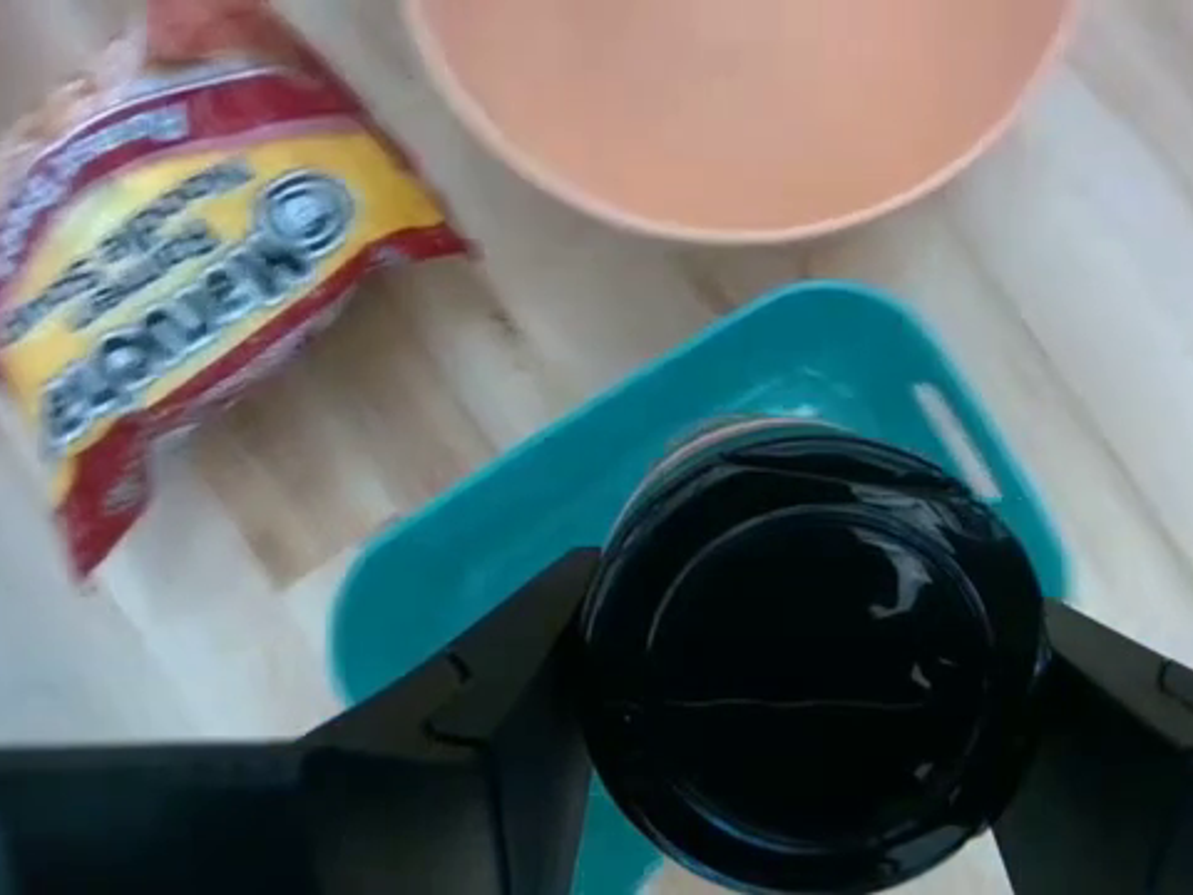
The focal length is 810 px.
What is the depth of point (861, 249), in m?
0.24
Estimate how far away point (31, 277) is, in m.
0.19
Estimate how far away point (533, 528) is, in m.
0.23
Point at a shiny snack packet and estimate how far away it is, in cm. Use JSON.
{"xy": [175, 215], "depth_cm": 18.9}
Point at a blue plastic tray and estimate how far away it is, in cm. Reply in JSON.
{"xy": [828, 356], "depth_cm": 21.8}
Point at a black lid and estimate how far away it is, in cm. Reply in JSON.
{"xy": [816, 645], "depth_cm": 7.2}
